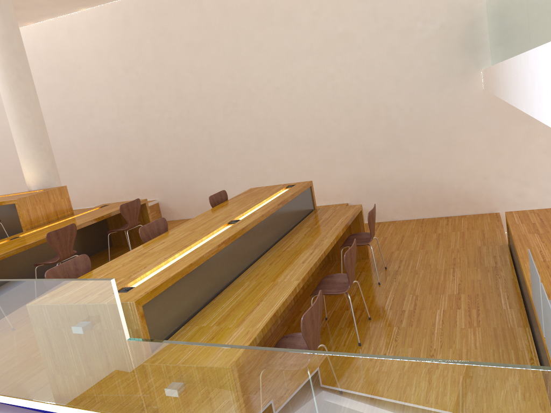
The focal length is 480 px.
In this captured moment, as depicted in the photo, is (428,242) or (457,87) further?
(457,87)

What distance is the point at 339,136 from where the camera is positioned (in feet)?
21.4

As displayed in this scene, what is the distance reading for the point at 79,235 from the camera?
20.3 ft

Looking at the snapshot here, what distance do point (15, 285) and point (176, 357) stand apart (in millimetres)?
1093

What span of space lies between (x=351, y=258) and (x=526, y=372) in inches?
74.0

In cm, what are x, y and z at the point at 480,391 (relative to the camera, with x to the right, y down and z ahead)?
(71, 64, 165)

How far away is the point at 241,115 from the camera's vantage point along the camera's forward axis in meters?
6.96

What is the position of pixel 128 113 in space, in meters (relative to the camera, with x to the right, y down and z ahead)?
(-2.36, -1.50, 7.65)

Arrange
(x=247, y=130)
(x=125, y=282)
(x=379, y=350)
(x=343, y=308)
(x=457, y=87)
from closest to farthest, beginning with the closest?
1. (x=125, y=282)
2. (x=379, y=350)
3. (x=343, y=308)
4. (x=457, y=87)
5. (x=247, y=130)

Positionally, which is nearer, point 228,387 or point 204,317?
point 228,387

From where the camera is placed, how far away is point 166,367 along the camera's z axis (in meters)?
2.29

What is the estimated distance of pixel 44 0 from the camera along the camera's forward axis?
264 inches

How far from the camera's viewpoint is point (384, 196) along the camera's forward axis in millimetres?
6499

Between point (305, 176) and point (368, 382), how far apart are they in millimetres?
5126

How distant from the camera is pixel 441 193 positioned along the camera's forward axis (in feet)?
20.4

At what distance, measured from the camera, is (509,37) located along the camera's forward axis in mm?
3275

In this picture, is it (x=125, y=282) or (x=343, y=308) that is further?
(x=343, y=308)

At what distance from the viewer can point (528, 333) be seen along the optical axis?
318cm

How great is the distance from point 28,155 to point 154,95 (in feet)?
6.71

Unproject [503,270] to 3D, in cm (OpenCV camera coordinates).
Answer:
(203, 57, 424)

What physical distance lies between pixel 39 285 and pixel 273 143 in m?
4.70

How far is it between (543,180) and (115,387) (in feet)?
17.6

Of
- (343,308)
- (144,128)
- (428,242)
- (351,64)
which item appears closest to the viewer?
(343,308)
